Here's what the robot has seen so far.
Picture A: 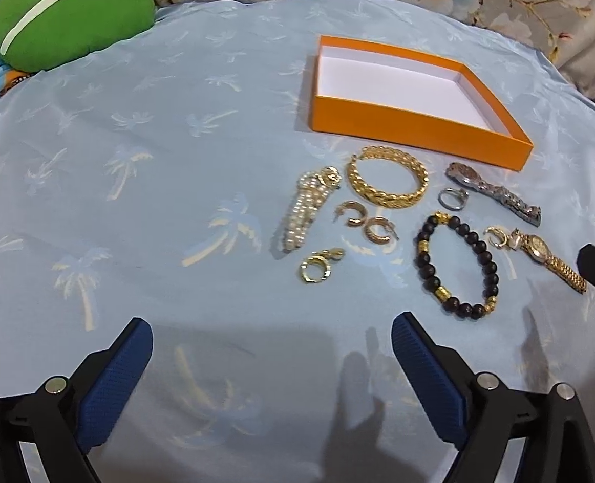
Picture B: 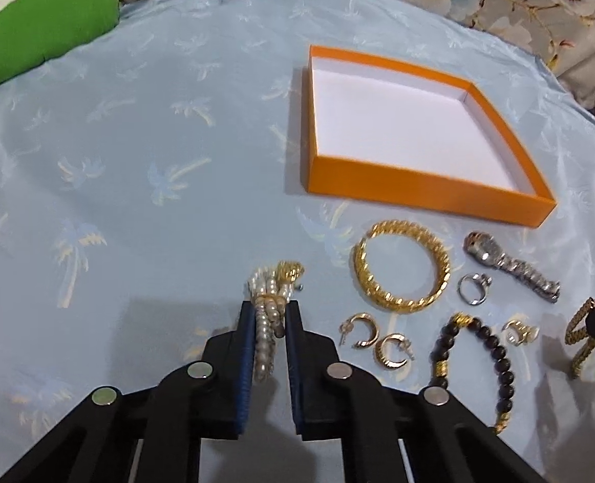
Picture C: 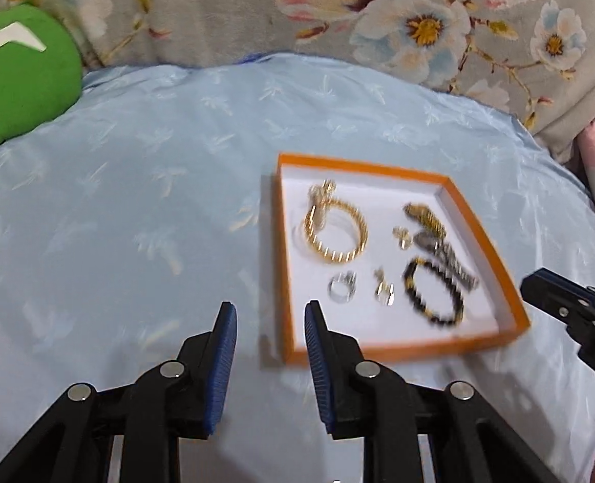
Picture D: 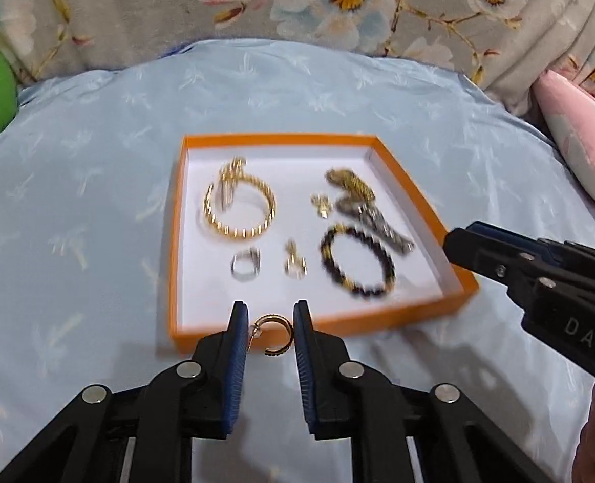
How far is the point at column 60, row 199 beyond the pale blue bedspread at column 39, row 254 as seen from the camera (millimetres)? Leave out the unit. 45
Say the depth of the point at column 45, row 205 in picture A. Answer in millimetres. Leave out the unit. 173
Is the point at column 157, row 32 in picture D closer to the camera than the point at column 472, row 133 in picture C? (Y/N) Y
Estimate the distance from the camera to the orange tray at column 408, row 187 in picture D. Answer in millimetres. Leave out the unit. 281
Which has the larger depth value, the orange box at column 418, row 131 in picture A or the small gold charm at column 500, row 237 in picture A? orange box
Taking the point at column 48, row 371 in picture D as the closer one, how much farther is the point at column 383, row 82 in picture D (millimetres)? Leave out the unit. 315
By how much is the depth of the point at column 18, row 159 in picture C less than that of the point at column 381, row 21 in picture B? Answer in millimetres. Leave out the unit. 130
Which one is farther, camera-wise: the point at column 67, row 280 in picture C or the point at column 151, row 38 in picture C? point at column 151, row 38 in picture C
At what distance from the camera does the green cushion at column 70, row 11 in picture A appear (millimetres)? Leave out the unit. 339
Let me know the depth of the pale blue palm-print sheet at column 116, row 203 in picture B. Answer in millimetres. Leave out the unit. 175
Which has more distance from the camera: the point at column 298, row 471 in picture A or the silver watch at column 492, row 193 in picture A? silver watch at column 492, row 193 in picture A
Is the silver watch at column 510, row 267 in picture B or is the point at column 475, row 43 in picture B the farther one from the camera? point at column 475, row 43 in picture B
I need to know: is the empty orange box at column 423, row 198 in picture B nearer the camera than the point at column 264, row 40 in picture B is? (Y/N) Y
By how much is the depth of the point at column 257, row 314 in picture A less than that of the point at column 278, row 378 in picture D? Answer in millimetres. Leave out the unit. 29
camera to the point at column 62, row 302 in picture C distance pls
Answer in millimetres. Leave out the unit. 181
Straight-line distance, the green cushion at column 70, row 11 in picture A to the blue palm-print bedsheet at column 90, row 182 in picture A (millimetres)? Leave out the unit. 476
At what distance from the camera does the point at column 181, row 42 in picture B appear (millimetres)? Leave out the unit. 336
